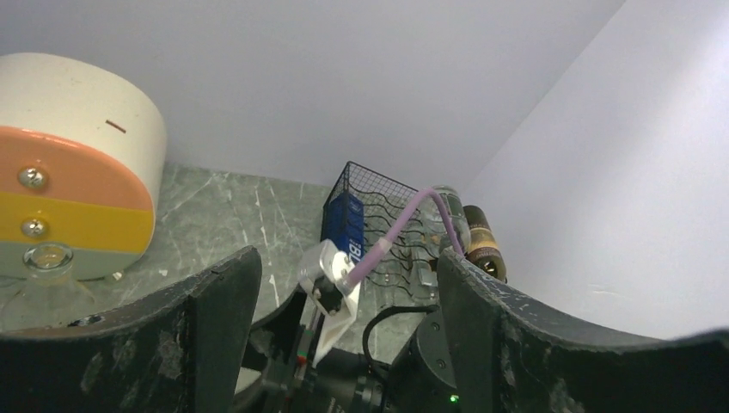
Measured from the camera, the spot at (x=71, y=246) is 18 inches away.
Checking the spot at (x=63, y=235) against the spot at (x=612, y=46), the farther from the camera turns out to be the spot at (x=612, y=46).
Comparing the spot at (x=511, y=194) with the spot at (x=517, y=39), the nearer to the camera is the spot at (x=517, y=39).
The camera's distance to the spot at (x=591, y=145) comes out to 34 inches.
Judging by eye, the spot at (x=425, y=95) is 34 inches from the camera.
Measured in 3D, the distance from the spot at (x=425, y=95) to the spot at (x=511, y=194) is 15 inches.
